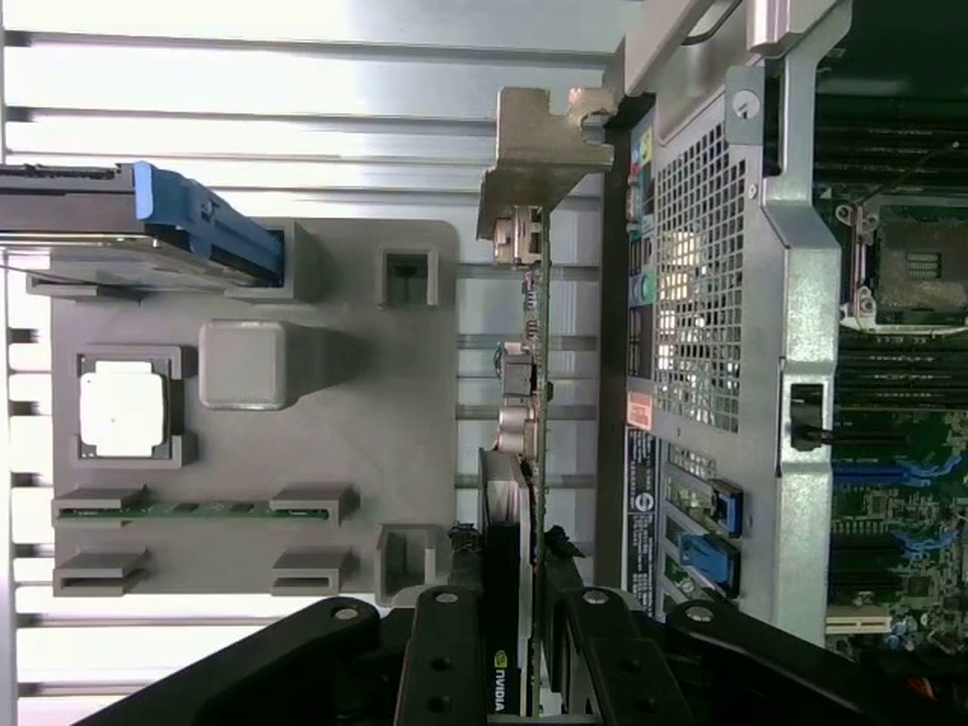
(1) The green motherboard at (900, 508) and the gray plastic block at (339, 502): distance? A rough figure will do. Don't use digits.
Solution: Thirty-one centimetres
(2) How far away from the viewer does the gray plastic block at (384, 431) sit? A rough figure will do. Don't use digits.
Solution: Thirty-three centimetres
